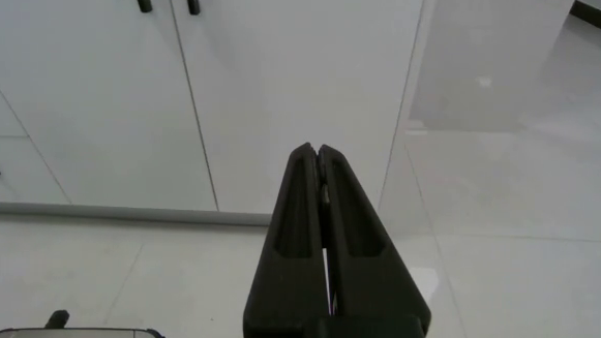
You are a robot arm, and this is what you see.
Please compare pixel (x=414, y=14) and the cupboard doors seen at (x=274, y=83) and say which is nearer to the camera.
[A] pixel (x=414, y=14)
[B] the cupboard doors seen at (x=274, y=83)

[A] pixel (x=414, y=14)

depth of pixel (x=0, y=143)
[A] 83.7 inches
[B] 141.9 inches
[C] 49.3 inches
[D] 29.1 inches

[D] 29.1 inches

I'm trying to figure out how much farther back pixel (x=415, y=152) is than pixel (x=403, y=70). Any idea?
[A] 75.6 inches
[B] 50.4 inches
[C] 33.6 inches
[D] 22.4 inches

[D] 22.4 inches

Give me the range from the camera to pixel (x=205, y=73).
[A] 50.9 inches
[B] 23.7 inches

[B] 23.7 inches

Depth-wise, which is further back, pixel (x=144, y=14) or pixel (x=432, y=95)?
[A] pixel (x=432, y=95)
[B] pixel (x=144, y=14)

[A] pixel (x=432, y=95)

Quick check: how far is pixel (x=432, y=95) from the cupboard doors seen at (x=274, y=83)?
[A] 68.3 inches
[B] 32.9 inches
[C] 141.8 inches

[B] 32.9 inches

